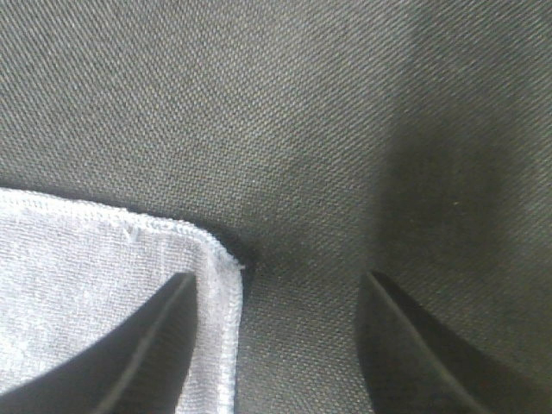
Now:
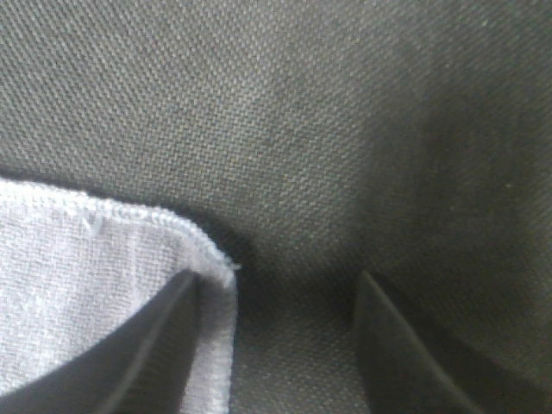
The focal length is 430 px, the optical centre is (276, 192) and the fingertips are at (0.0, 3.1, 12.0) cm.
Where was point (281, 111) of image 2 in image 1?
[278, 145]
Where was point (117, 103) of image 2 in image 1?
[150, 139]
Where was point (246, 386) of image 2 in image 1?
[250, 364]
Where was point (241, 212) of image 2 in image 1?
[247, 224]
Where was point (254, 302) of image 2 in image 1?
[256, 294]
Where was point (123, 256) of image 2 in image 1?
[154, 258]
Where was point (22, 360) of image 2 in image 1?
[72, 342]
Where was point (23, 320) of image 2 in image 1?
[74, 309]
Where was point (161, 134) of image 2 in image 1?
[184, 162]
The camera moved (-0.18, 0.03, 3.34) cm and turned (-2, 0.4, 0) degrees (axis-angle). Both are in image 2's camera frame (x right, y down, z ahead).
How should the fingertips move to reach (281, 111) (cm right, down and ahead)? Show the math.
In image 1: (278, 145)
Lens distortion: small
Without the rotation = (278, 145) rotated by (2, -0.4, 0) degrees = (275, 130)
Parallax in y = 130 - 111 = 19 px
Pixels from centre = 130 - 192 = -62 px
Depth = (focal length × move down - pixels from centre × move ahead) / parallax = (430 × 0.03 - (-62) × 3.34) / 19 = (12.9 - (-207.08)) / 19 = 219.98 / 19 = 11.6 cm
Right of the camera = (x - centre x) × depth / focal length = (281 - 276) × 11.6 / 430 = 0.1 cm
Down from the camera = (y - centre y) × depth / focal length = (111 - 192) × 11.6 / 430 = -2.2 cm
From the fingertips = (right, down, depth) - fingertips = (0.1, -2.2, 11.6) - (0.0, 3.1, 12.0) = (0.1, -5.3, -0.4) cm
If I closed now, would that point be between the fingertips? no
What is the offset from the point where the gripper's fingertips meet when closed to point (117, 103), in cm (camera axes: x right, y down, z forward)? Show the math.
In image 1: (150, 139)
Lens distortion: small
Without the rotation = (150, 139) rotated by (2, -0.4, 0) degrees = (146, 124)
Parallax in x = 146 - 117 = 29 px
Pixels from centre = 146 - 276 = -130 px
Depth = (focal length × move right - pixels from centre × move ahead) / parallax = (430 × (-0.18) - (-130) × 3.34) / 29 = (-77.4 - (-434.2)) / 29 = 356.8 / 29 = 12.3 cm
Right of the camera = (x - centre x) × depth / focal length = (117 - 276) × 12.3 / 430 = -4.5 cm
Down from the camera = (y - centre y) × depth / focal length = (103 - 192) × 12.3 / 430 = -2.5 cm
From the fingertips = (right, down, depth) - fingertips = (-4.5, -2.5, 12.3) - (0.0, 3.1, 12.0) = (-4.5, -5.6, 0.3) cm
If I closed now, would that point be between the fingertips? no
